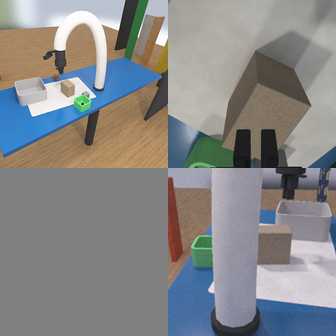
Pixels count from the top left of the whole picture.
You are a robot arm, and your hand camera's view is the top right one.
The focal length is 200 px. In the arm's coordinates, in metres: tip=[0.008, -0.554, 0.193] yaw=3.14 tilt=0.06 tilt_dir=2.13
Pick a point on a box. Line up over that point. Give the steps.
Box: pixel (265, 103)
Where the gripper would land: (252, 54)
Offset right in the image ≈ 0.011 m
Offset up in the image ≈ -0.017 m
Image right, in the arm's axes = (cos(yaw), sin(yaw)) = (cos(3.14), sin(3.14)) = (-1.000, 0.002)
Image up, in the arm's axes = (-sin(yaw), cos(yaw)) = (-0.002, -1.000)
Move = offset right × image right + offset up × image up = 0.011 × (-1.000, 0.002) + (-0.017) × (-0.002, -1.000) = (-0.011, 0.017) m
New position = tip + move = (0.008, -0.554) + (-0.011, 0.017) = (-0.003, -0.537) m
Length of the move = √((-0.011)² + 0.017²) = 0.02025 m
Lined up already (within 0.02 m)? 0.02025 ≥ 0.02, so no
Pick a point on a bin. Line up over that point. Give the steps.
Bin: pixel (207, 156)
Where the gripper would land: (252, 54)
Offset right in the image ≈ -0.067 m
Offset up in the image ≈ -0.143 m
Image right, in the arm's axes = (cos(yaw), sin(yaw)) = (cos(3.14), sin(3.14)) = (-1.000, 0.002)
Image up, in the arm's axes = (-sin(yaw), cos(yaw)) = (-0.002, -1.000)
Move = offset right × image right + offset up × image up = -0.067 × (-1.000, 0.002) + (-0.143) × (-0.002, -1.000) = (0.067, 0.143) m
New position = tip + move = (0.008, -0.554) + (0.067, 0.143) = (0.075, -0.411) m
Length of the move = √(0.067² + 0.143²) = 0.158 m
Lined up already (within 0.02 m)? 0.158 ≥ 0.02, so no
